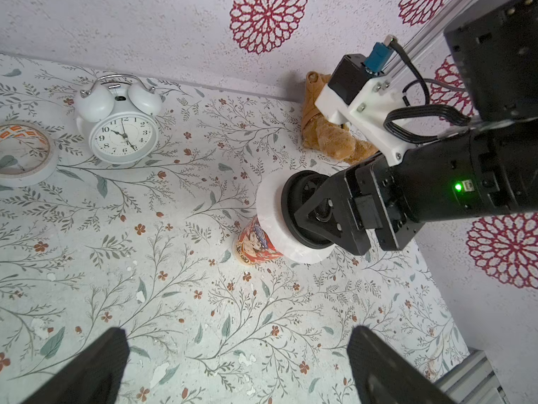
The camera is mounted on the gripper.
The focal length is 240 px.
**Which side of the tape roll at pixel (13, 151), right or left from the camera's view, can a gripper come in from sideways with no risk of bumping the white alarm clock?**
Left.

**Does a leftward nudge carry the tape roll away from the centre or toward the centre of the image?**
Away from the centre.

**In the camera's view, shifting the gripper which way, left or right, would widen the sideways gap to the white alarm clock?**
Right.

